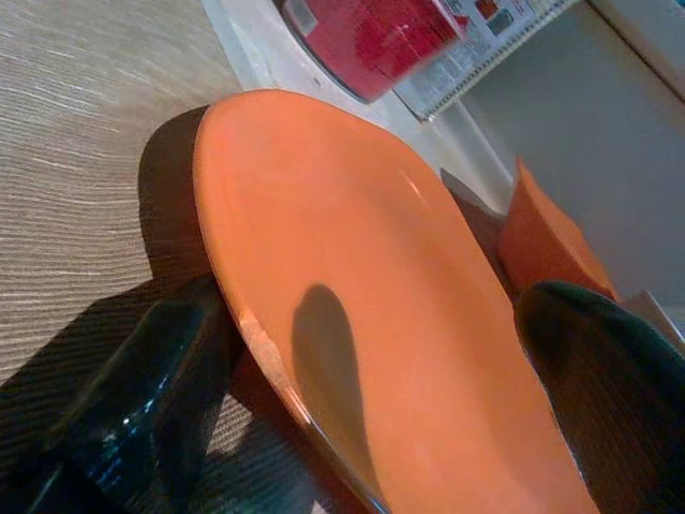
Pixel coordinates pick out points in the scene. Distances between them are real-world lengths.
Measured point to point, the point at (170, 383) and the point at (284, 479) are 4.3 cm apart.
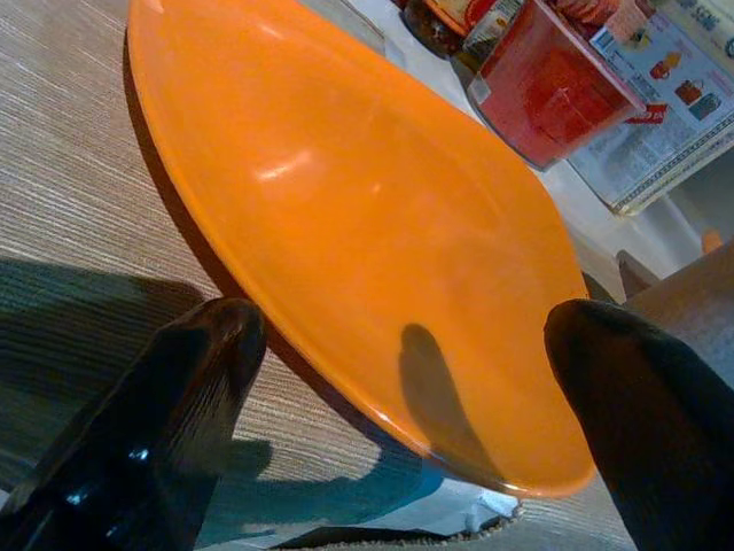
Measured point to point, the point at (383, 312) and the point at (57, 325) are 8.6 cm apart.
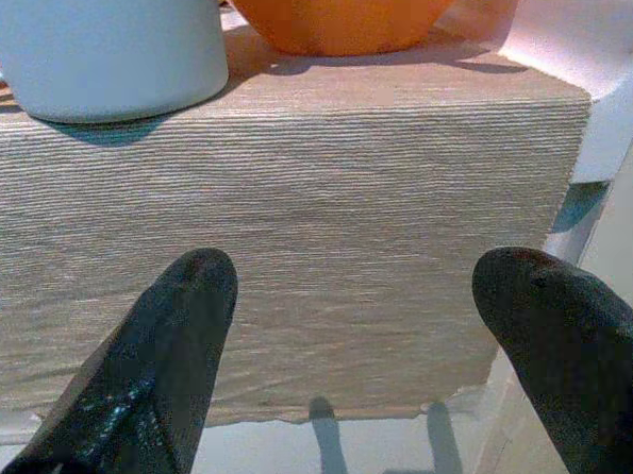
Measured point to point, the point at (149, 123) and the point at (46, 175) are 4.2 cm apart.
